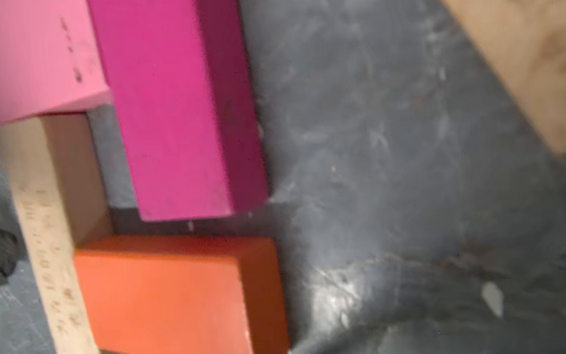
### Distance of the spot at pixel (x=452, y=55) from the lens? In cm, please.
It's about 7 centimetres away.

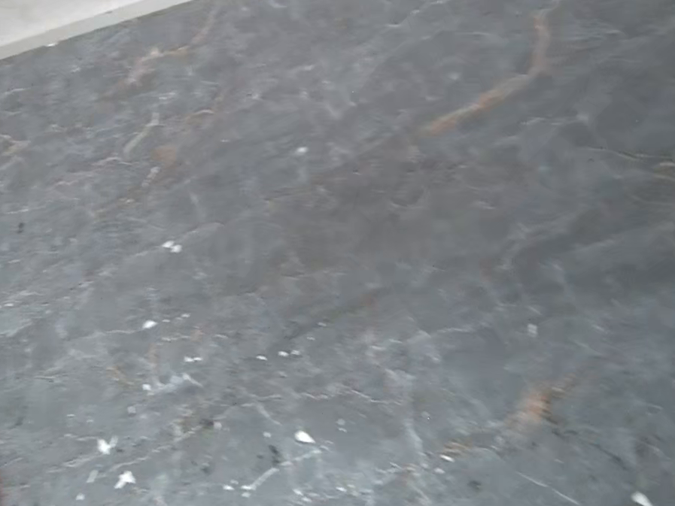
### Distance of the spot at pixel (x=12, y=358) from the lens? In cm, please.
It's about 32 centimetres away.

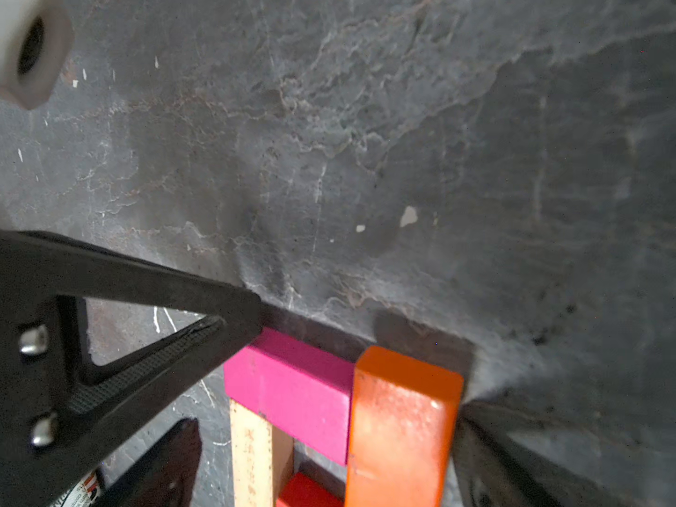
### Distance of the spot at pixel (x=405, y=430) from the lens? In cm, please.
It's about 9 centimetres away.

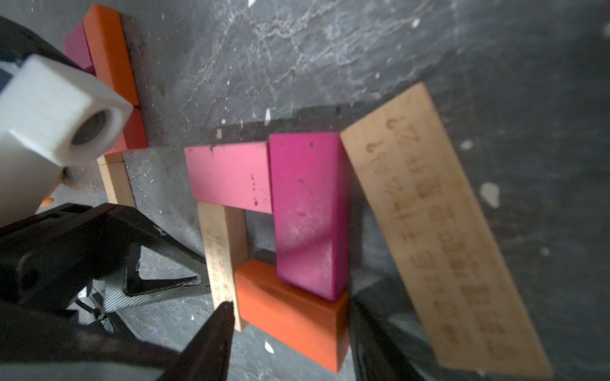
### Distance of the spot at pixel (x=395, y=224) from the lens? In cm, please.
It's about 6 centimetres away.

